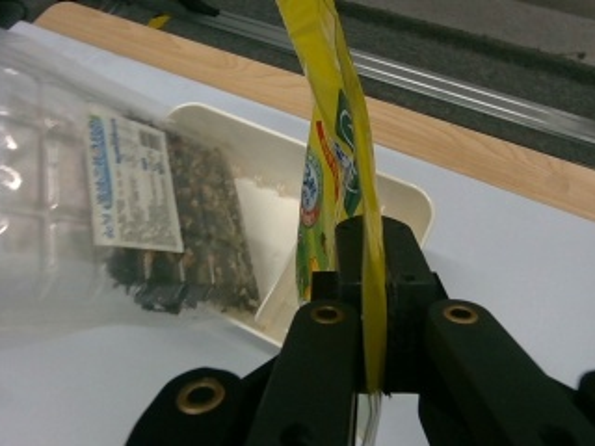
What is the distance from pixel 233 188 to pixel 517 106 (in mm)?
1069

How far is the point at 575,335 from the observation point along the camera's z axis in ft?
1.045

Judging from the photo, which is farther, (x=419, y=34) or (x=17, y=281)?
(x=419, y=34)

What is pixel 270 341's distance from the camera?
300 millimetres

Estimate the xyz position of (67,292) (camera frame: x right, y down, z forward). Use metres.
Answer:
(-0.116, 0.036, 0.216)

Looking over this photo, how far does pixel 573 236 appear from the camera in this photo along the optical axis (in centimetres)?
35.1

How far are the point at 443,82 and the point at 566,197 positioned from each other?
2.922 feet

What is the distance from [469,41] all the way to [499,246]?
1.115 metres

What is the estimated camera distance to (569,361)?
31.1 cm

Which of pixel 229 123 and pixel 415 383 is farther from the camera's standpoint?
pixel 229 123

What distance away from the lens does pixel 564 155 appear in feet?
3.432

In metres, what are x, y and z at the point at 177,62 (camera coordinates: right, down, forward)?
(-0.148, -0.201, 0.518)

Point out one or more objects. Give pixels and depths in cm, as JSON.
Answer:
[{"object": "tub", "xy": [395, 199], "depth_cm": 30.8}]

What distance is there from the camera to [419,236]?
0.287 metres

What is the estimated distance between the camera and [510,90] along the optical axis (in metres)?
1.143

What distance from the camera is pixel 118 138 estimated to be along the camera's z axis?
0.888ft

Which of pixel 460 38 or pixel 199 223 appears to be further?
pixel 460 38

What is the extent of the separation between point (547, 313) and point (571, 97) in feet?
3.519
